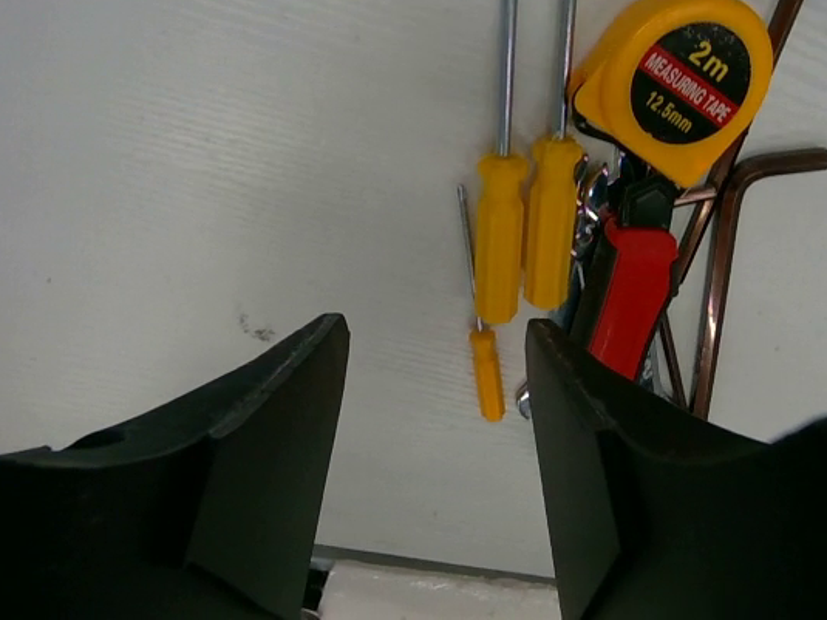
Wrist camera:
Relative to the yellow tape measure, is the camera's pointing error a rightward one?
A) yes
B) no

B

Which vertical edge of the frame is the closest one to the yellow tape measure, left or right?
A) left
B) right

B

